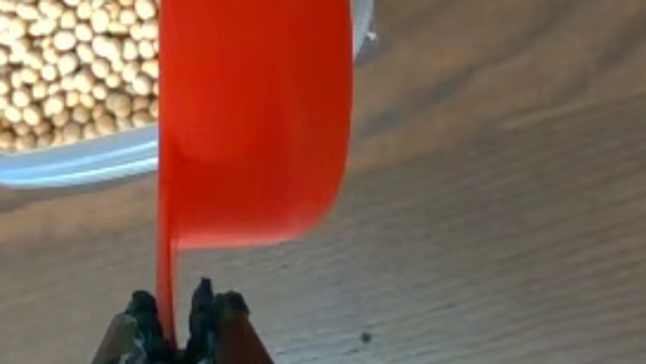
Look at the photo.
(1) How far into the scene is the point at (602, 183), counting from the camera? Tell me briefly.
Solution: 0.272 m, roughly.
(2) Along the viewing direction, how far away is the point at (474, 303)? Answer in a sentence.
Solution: I'd say 0.280 m.
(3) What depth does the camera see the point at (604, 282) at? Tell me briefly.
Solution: Depth: 0.273 m.
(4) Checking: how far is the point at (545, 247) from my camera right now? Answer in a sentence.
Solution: The camera is 0.276 m from the point at (545, 247).
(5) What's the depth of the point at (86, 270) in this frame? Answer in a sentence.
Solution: I'd say 0.306 m.
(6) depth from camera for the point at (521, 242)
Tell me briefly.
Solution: Roughly 0.277 m.
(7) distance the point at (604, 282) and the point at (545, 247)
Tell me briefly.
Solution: Best guess: 0.020 m.
